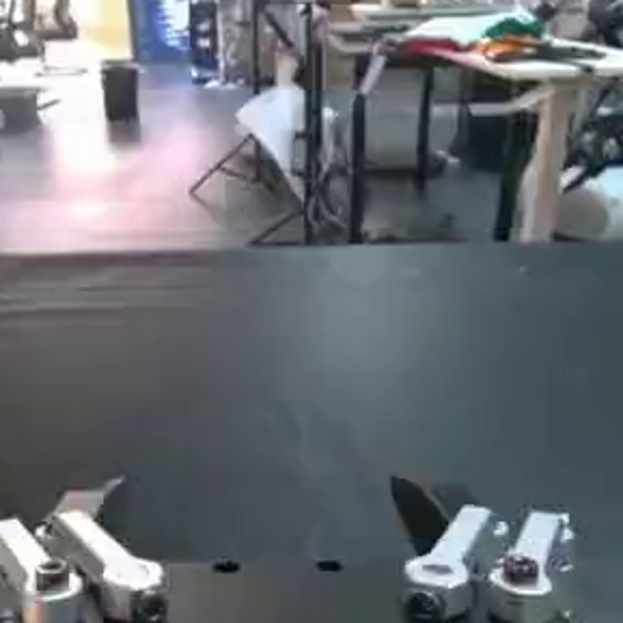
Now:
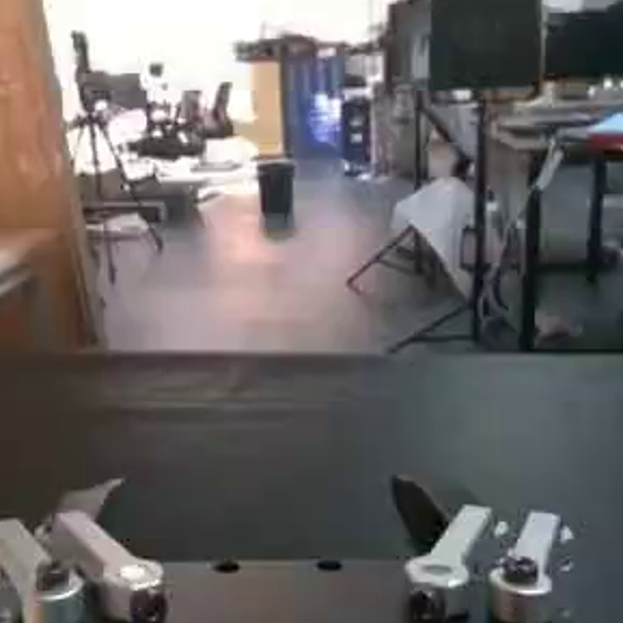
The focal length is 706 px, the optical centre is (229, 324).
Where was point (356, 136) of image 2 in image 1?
[204, 41]
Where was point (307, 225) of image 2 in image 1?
[153, 133]
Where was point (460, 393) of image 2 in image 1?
[209, 283]
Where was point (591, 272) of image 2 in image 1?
[419, 179]
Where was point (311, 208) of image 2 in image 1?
[158, 115]
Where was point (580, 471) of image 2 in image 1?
[301, 350]
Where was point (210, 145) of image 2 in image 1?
[51, 47]
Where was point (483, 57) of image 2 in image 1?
out of view
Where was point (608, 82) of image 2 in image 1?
out of view
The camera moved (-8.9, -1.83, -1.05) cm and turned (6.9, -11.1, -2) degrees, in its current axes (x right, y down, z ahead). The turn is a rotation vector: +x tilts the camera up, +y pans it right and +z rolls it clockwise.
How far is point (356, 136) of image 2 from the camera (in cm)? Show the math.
Same point in image 1: (204, 41)
Lens distortion: small
Without the rotation = (204, 41) rotated by (-6.9, 11.1, 2) degrees = (348, 134)
Disparity in x = 348 - 356 = -8 px, too small to triangulate
Depth ≈ 676.5 cm
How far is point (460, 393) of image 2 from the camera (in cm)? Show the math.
Same point in image 1: (209, 283)
Lens distortion: small
Without the rotation = (209, 283) rotated by (-6.9, 11.1, 2) degrees = (347, 370)
Disparity in x = 347 - 460 = -113 px
Pixels from centre = 347 - 229 = 118 px
Depth = (focal length * move right - pixels from centre * move ahead) / disparity = (706 * (-8.9) - 118 * (-1.05)) / (-113) = (-6283.4 - (-123.9)) / (-113) = -6159.5 / (-113) = 54.5 cm
